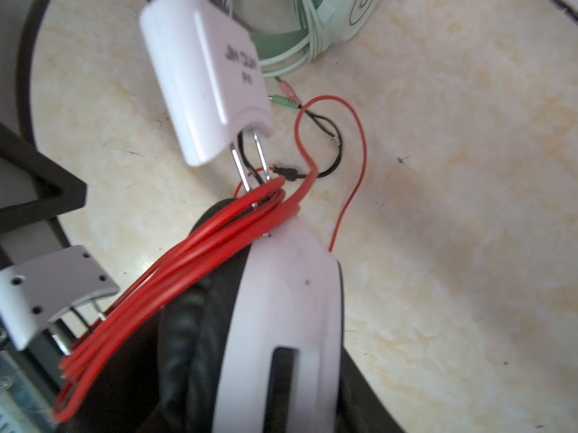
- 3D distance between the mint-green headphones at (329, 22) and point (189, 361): 301mm
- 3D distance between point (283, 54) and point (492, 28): 290mm
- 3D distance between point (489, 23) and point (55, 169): 492mm
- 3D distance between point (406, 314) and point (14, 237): 345mm
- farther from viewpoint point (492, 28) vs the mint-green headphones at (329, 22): point (492, 28)
